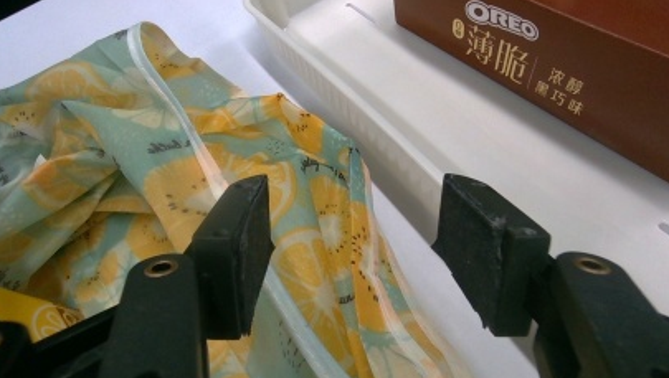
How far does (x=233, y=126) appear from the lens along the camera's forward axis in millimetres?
192

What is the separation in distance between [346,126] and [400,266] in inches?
3.38

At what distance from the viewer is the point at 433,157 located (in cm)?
18.9

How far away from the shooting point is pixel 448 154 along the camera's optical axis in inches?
7.40

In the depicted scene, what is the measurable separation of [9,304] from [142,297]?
13.3 centimetres

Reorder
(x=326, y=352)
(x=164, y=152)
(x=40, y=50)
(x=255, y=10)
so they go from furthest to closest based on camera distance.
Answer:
(x=40, y=50) > (x=255, y=10) > (x=164, y=152) > (x=326, y=352)

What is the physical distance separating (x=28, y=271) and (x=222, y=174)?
0.408ft

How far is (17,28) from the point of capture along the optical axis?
1.194 feet

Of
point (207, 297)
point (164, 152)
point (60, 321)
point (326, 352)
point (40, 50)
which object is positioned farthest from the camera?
point (40, 50)

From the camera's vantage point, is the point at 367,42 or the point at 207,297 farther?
the point at 367,42

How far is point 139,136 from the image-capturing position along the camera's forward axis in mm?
140

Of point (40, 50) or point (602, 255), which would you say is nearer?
point (602, 255)

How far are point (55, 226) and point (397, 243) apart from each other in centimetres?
17.6

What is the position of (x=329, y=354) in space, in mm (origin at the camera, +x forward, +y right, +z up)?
(108, -1, -50)

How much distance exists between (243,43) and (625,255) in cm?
26.7

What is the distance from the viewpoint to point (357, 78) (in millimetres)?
228

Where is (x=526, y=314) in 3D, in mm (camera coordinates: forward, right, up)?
(77, 41, -27)

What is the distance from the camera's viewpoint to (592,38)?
0.142 m

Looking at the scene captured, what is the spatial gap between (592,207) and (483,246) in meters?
0.113

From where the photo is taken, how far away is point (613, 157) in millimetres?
168

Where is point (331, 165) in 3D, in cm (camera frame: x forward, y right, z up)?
(17.1, -0.2, 1.1)

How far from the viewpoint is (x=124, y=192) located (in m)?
0.201

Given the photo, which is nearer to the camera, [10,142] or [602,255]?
[602,255]
